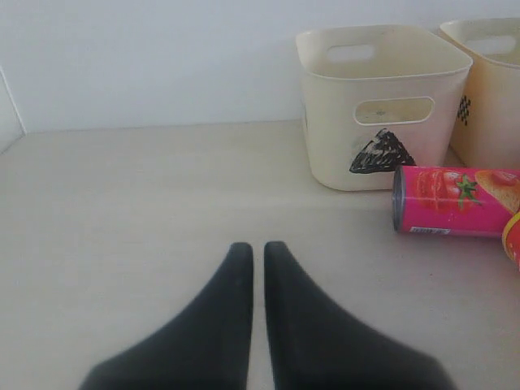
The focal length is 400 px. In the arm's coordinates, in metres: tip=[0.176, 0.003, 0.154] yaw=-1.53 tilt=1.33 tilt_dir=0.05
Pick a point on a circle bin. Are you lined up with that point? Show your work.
Circle bin: pixel (383, 85)
Spot straight below the gripper: below the picture
Error right in the picture ≈ 0.120 m
Error up in the picture ≈ 0.299 m
Picture right, in the arm's axes = (cos(yaw), sin(yaw)) = (cos(-1.53), sin(-1.53)) = (0.041, -0.999)
Picture up, in the arm's axes = (-sin(yaw), cos(yaw)) = (0.999, 0.041)
Move = error right · picture right + error up · picture up = 0.120 · (0.041, -0.999) + 0.299 · (0.999, 0.041) = (0.304, -0.108) m
New position = tip + move = (0.176, 0.003) + (0.304, -0.108) = (0.480, -0.105) m
Distance to move = √(0.304² + (-0.108)²) = 0.323 m
Lined up (within 0.02 m)? 0.323 ≥ 0.02, so no
